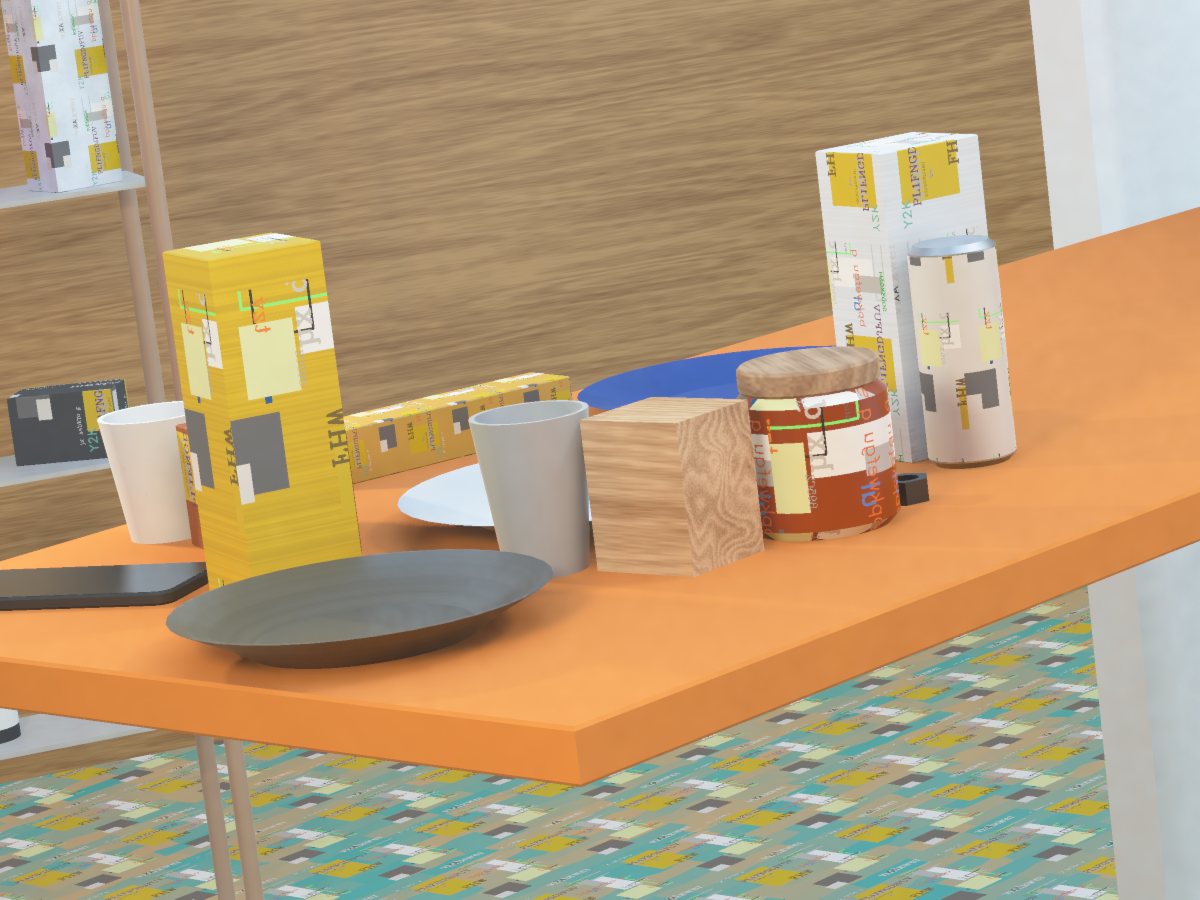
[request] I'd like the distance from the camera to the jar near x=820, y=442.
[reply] The jar near x=820, y=442 sits about 2.22 m away.
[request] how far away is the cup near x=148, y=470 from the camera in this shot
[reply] 2.44 m.
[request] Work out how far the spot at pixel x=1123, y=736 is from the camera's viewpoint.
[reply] I'd say 3.61 m.
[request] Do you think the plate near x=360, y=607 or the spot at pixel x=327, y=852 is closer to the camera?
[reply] That would be the plate near x=360, y=607.
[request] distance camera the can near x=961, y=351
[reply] Somewhere near 2.37 m.
